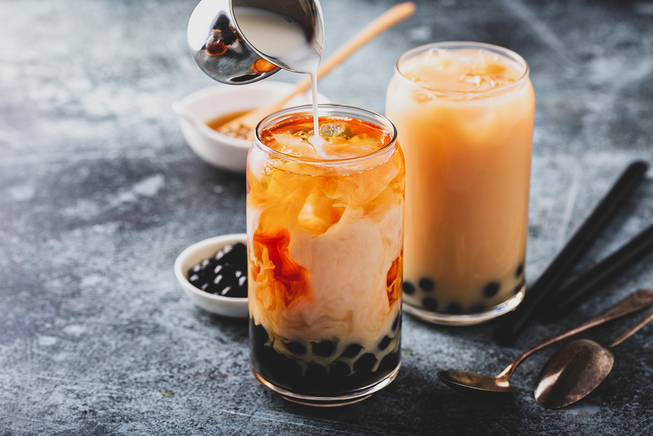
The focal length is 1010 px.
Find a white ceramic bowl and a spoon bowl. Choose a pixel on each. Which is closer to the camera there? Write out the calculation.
White ceramic bowl: at (223, 106), depth: about 68.0 cm
Spoon bowl: at (573, 373), depth: about 46.5 cm
Compare the depths: 46.5 < 68.0
Closer: spoon bowl
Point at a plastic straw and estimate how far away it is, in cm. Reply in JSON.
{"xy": [569, 257], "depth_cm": 53.5}
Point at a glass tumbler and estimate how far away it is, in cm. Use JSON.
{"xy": [325, 253], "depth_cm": 41.7}
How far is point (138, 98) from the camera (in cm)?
74.7
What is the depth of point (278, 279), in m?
0.43
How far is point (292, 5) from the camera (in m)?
0.41
